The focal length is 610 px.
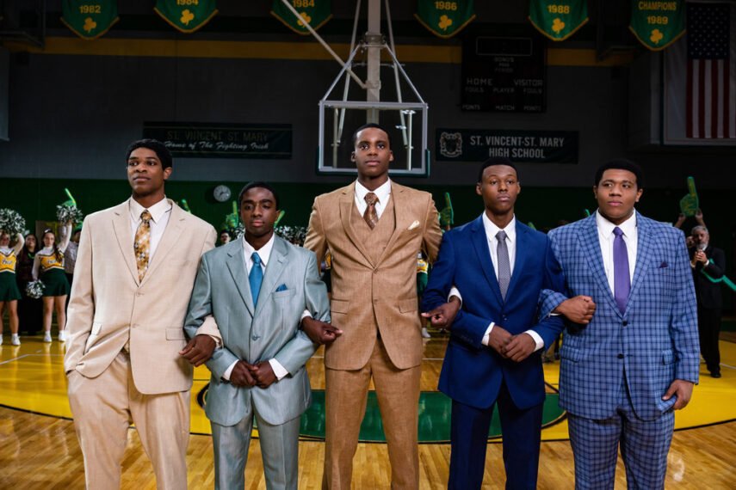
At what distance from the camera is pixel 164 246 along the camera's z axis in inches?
94.0

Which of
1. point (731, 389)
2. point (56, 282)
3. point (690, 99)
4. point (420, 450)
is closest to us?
point (420, 450)

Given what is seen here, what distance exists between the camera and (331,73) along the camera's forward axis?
1192 cm

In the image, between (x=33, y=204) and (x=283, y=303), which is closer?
(x=283, y=303)

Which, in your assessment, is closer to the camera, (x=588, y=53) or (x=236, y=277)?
(x=236, y=277)

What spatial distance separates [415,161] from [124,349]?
9449 mm

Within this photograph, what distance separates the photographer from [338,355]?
2.51 m

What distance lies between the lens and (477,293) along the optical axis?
2.44m

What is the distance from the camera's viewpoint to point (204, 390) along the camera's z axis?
548 cm

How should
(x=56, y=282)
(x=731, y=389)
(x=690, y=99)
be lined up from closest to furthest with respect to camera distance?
(x=731, y=389) < (x=56, y=282) < (x=690, y=99)

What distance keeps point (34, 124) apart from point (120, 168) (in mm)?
1857

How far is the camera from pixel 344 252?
8.32 ft

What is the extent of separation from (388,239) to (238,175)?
992 centimetres

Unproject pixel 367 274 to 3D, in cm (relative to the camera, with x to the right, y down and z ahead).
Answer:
(0, 12, 250)

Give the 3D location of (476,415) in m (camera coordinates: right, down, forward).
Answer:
(0.43, 0.67, 2.40)

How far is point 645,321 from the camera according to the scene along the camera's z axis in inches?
89.4

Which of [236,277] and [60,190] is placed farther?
[60,190]

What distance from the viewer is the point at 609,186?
2.36 metres

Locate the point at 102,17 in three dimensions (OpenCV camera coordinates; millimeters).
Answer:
(-4424, -3800, 10195)

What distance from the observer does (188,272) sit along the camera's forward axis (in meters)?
2.43

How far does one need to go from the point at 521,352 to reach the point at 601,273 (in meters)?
0.43

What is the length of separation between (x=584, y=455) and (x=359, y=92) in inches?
395

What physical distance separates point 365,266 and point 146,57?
35.9 ft
